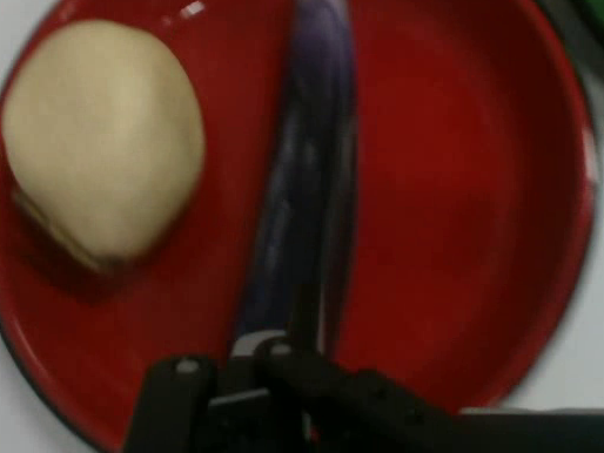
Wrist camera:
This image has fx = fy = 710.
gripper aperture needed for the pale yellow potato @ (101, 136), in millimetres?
~86 millimetres
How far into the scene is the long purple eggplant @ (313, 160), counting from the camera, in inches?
~11.0 inches
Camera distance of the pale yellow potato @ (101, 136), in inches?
~10.5 inches
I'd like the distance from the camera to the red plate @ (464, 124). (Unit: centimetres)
~30.1 centimetres
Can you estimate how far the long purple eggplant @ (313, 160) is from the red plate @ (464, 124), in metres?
~0.068 metres
